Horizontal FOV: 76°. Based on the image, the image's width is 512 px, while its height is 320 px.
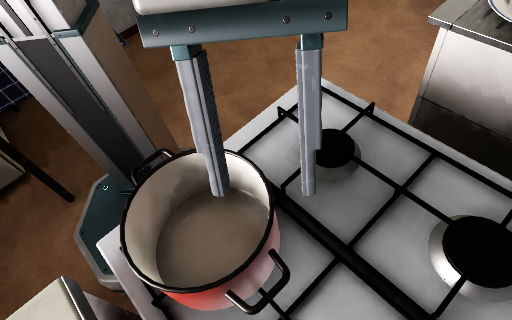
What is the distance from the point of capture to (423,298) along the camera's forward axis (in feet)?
1.316

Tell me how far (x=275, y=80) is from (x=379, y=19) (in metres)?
0.810

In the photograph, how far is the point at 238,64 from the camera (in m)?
2.004

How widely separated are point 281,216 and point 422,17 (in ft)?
6.711

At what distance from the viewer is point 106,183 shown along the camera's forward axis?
1.292 metres

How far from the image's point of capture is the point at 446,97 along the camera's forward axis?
29.27 inches

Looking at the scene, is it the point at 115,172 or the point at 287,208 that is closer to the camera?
the point at 287,208

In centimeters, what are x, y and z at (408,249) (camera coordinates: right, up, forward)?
(20.3, -11.9, 43.7)

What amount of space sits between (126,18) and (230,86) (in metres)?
1.000

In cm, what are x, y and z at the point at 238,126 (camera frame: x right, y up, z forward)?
(-9.2, 17.5, 171.5)

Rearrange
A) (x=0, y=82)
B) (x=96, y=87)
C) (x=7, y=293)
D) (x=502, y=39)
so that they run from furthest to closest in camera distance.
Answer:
1. (x=7, y=293)
2. (x=0, y=82)
3. (x=96, y=87)
4. (x=502, y=39)

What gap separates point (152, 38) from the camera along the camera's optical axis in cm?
20.9

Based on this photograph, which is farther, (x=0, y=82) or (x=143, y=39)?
(x=0, y=82)

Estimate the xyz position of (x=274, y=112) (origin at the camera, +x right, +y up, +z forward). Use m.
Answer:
(0.035, 0.089, 0.612)

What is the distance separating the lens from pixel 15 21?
2.201ft

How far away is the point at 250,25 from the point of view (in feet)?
0.648

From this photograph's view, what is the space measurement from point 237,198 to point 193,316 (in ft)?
0.540

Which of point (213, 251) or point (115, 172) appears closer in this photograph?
point (213, 251)

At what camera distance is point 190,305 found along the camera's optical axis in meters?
0.373

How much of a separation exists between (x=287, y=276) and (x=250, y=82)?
167.5cm

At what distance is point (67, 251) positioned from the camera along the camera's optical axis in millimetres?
1440

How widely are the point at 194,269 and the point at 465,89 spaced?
25.94 inches

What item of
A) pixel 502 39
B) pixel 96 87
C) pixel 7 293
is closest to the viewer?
pixel 502 39
